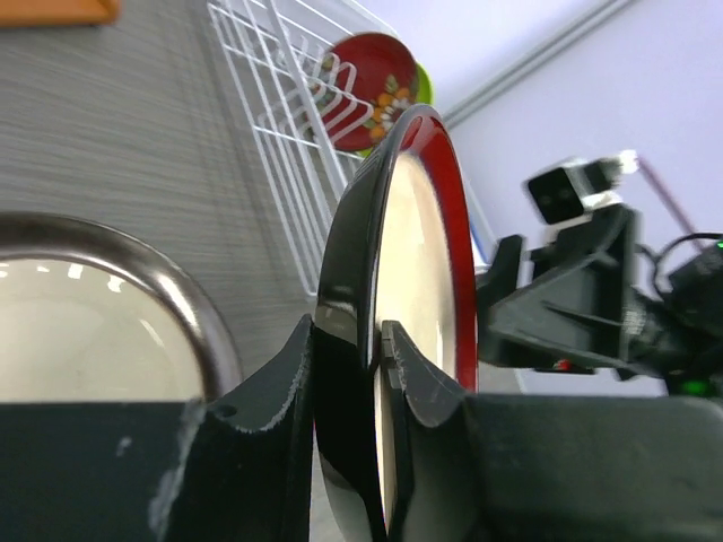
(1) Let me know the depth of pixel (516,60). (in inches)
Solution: 33.9 inches or so.
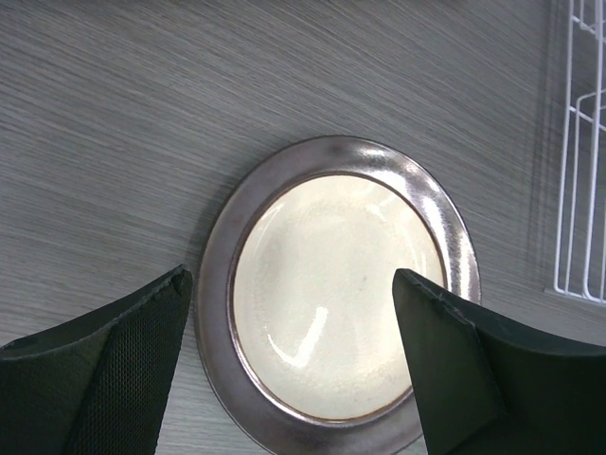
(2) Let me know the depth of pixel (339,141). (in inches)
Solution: 10.3 inches or so.
